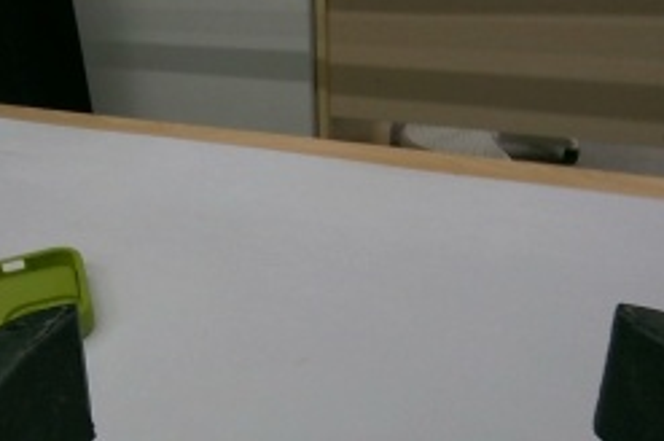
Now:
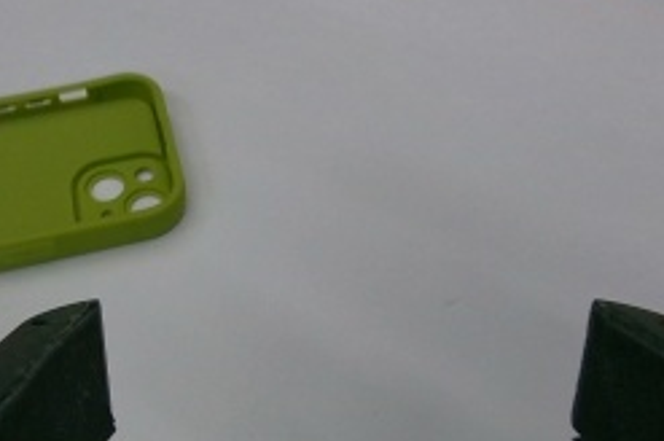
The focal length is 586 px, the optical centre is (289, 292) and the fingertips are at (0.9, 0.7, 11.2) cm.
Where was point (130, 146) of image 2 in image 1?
[53, 292]
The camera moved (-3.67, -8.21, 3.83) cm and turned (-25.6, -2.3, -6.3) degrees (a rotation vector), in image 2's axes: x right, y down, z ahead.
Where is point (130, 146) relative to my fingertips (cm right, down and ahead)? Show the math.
Same point in image 1: (53, 292)
Lens distortion: small
Without the rotation = (53, 292) rotated by (25.6, 2.3, 6.3) degrees = (71, -15)
Shift in y = -15 - 146 = -161 px
Pixels from centre = -15 - 292 = -307 px
Depth = (focal length * move down - pixels from centre * move ahead) / shift = (586 * (-8.21) - (-307) * 3.83) / (-161) = (-4811.06 - (-1175.81)) / (-161) = -3635.25 / (-161) = 22.6 cm
Right of the camera = (x - centre x) * depth / focal length = (130 - 289) * 22.6 / 586 = -6.1 cm
Down from the camera = (y - centre y) * depth / focal length = (146 - 292) * 22.6 / 586 = -5.6 cm
From the fingertips = (right, down, depth) - fingertips = (-6.1, -5.6, 22.6) - (0.9, 0.7, 11.2) = (-7.0, -6.3, 11.4) cm
Between the fingers? no
